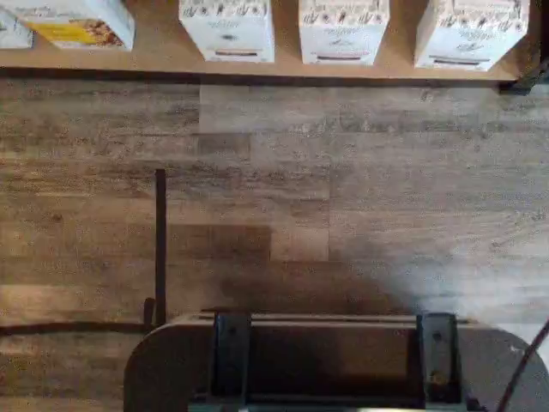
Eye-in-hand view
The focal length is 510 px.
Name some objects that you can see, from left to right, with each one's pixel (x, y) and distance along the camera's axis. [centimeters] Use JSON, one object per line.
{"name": "white and yellow box", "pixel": [78, 24], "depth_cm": 79.7}
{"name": "white box", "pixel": [222, 30], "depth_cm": 76.3}
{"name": "white box", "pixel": [346, 32], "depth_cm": 73.4}
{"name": "white box", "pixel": [463, 34], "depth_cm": 71.9}

